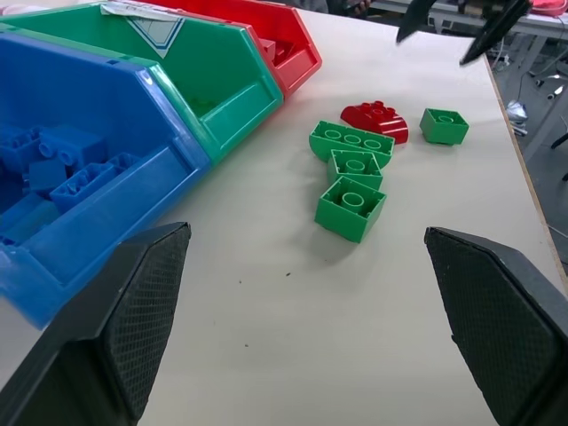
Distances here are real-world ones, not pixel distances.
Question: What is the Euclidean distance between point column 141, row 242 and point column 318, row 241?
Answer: About 14.3 cm

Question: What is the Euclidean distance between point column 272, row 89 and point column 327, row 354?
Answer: About 21.3 cm

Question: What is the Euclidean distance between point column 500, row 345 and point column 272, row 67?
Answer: About 27.5 cm

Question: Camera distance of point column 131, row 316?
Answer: About 6.5 cm

